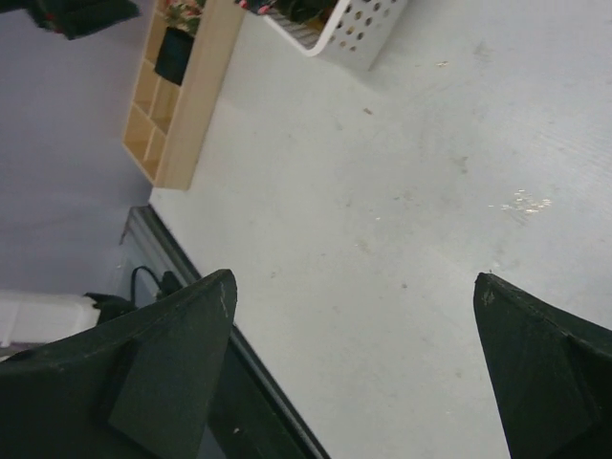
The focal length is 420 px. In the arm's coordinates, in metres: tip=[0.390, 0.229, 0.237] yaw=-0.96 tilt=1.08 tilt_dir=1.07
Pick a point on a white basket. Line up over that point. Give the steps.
White basket: pixel (355, 33)
Spot straight below the gripper: (543, 261)
Error right in the image ~ -0.148 m
Error up in the image ~ 0.211 m
Image right, in the arm's axes = (cos(yaw), sin(yaw)) = (cos(-0.96), sin(-0.96)) = (0.574, -0.819)
Image up, in the arm's axes = (-sin(yaw), cos(yaw)) = (0.819, 0.574)
Move = error right * image right + error up * image up = -0.148 * (0.574, -0.819) + 0.211 * (0.819, 0.574) = (0.088, 0.242) m
New position = tip + move = (0.390, 0.229) + (0.088, 0.242) = (0.478, 0.471) m
Distance to move = sqrt(0.088**2 + 0.242**2) = 0.258 m
Lined up before the move (within 0.02 m)? 0.258 >= 0.02, so no
